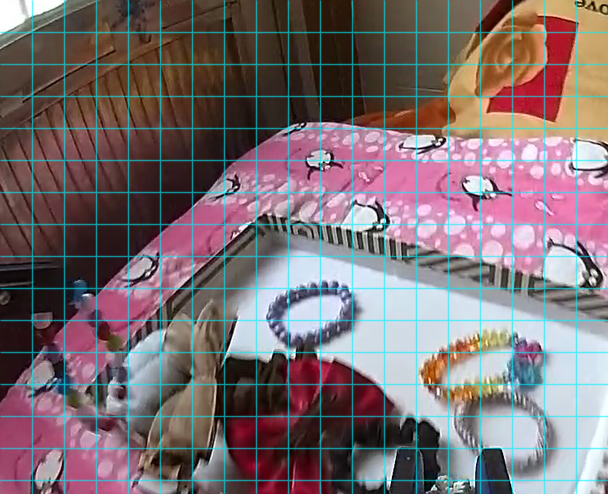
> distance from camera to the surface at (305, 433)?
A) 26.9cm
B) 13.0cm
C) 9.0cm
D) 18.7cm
A
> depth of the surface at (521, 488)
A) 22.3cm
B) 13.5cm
A
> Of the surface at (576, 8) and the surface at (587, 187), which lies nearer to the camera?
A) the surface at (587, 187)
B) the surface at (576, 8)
A
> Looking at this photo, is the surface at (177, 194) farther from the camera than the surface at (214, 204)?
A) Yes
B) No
A
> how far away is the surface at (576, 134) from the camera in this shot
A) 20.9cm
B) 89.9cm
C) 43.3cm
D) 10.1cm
C
